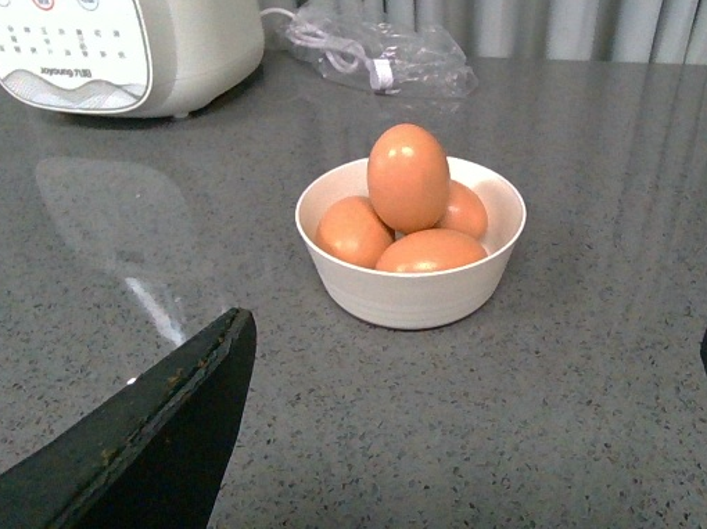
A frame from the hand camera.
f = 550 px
If the gripper moves 8 inches in the direction it points, is it still short of the white bowl at (413, 298), or not? True or false? False.
Does reaching the white bowl at (413, 298) mean moving the hand left or right? Left.
